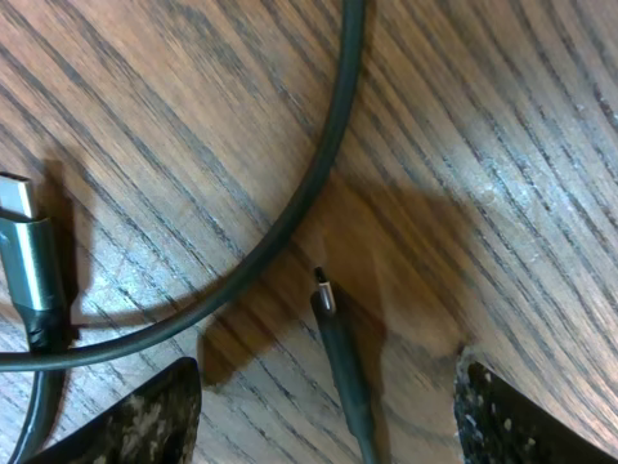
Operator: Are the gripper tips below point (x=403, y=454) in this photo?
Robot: no
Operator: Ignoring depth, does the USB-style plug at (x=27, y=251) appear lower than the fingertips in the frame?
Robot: no
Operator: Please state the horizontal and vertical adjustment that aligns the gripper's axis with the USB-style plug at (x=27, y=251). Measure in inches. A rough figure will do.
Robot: left: 2; up: 1
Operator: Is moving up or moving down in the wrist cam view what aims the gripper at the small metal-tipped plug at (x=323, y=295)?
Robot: up
